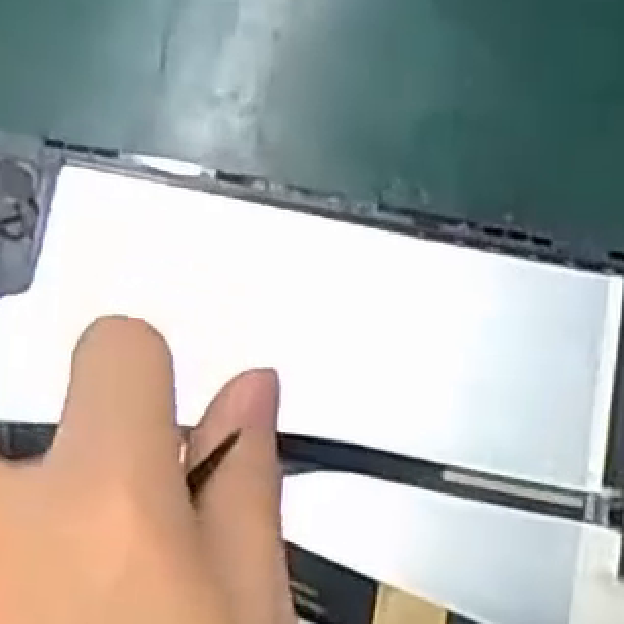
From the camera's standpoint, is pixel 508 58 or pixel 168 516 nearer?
pixel 168 516

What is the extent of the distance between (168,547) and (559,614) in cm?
16.4

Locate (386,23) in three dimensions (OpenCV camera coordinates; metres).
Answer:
(0.019, -0.076, 0.357)

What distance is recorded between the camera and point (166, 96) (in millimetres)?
337

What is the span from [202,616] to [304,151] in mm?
166

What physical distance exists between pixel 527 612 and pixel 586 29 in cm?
15.8

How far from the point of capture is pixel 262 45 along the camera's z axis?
0.342 m

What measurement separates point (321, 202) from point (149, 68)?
7.2 cm

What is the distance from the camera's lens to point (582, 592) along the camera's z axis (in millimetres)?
278

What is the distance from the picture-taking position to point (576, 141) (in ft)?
1.143

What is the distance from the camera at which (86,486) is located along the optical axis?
7.99 inches

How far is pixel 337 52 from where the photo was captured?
0.349 metres

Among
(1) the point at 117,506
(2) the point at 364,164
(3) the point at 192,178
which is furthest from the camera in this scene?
(2) the point at 364,164

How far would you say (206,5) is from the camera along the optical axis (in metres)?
0.343

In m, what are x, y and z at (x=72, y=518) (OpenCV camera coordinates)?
(-0.038, 0.033, 0.198)

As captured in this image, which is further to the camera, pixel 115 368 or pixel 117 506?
pixel 115 368

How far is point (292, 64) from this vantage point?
0.343 m

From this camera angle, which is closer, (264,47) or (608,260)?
(608,260)

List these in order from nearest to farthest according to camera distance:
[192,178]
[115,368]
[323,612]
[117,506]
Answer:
[117,506] < [115,368] < [323,612] < [192,178]

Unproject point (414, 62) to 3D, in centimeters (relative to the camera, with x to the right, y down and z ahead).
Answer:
(2.6, -6.6, 35.4)

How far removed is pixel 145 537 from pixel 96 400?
0.032 m

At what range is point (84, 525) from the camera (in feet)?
0.649
